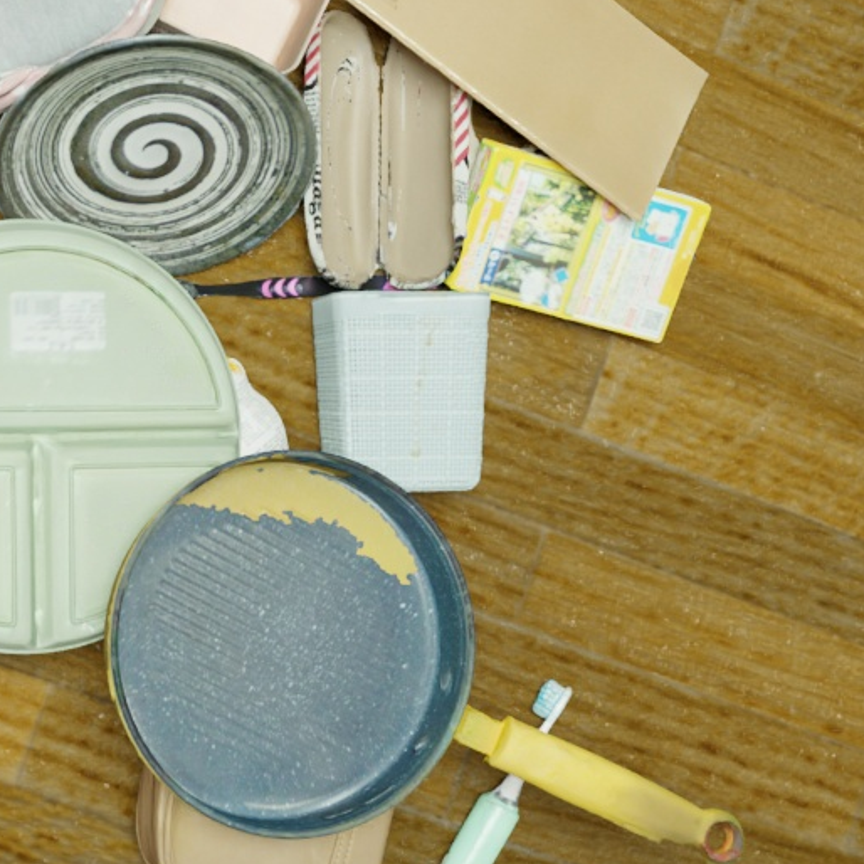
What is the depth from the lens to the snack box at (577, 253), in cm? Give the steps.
Opposite edges: (468, 213), (687, 275)
True span parallel to the image plane ≈ 13.4 cm
Apparent span = sqrt((687 - 468)^2 + (275 - 213)^2) = 228 px
Focal length ≈ 1540 px
Depth = focal length * true span / apparent span = 1540 * 13.4 / 228 = 90.5 cm
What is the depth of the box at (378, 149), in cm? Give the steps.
Opposite edges: (348, 11), (348, 288)
True span parallel to the image plane ≈ 15.9 cm
Apparent span = 288 - 11 = 277 px
Depth = focal length * true span / apparent span = 1540 * 15.9 / 277 = 88.4 cm
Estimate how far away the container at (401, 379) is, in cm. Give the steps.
Opposite edges: (411, 291), (411, 493)
True span parallel to the image plane ≈ 11.5 cm
Apparent span = 493 - 291 = 202 px
Depth = focal length * true span / apparent span = 1540 * 11.5 / 202 = 87.7 cm
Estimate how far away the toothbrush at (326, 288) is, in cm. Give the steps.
Opposite edges: (189, 295), (443, 282)
True span parallel to the image plane ≈ 15.0 cm
Apparent span = sqrt((443 - 189)^2 + (295 - 282)^2) = 254 px
Depth = focal length * true span / apparent span = 1540 * 15.0 / 254 = 90.9 cm
